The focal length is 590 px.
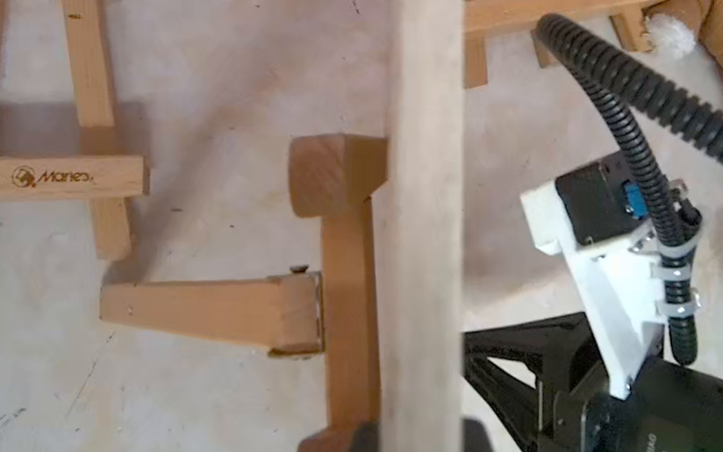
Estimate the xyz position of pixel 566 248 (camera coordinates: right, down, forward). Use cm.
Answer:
(9.3, 0.9, 26.5)

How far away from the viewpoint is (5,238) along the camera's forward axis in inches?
14.21

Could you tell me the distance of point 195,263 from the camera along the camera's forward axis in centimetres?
38.1

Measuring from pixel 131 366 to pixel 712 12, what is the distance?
0.472 m

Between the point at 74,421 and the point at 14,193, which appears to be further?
the point at 74,421

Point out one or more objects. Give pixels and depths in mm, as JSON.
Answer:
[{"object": "upright board", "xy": [421, 58], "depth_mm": 67}]

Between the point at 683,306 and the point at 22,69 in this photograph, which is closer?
the point at 683,306

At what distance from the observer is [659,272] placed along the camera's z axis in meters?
0.254

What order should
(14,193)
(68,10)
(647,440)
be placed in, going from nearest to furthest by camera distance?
1. (647,440)
2. (14,193)
3. (68,10)

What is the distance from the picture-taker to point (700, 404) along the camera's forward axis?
24.6cm

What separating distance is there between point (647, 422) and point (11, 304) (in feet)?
1.094

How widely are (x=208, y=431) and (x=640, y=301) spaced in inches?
10.03

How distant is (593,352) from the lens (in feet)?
0.911

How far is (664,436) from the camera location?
9.72 inches

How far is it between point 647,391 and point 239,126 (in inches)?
10.72

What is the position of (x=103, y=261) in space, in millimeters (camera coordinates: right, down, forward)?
(-149, 16, 370)

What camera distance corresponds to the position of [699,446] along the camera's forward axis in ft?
0.783

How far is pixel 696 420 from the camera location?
0.797 feet
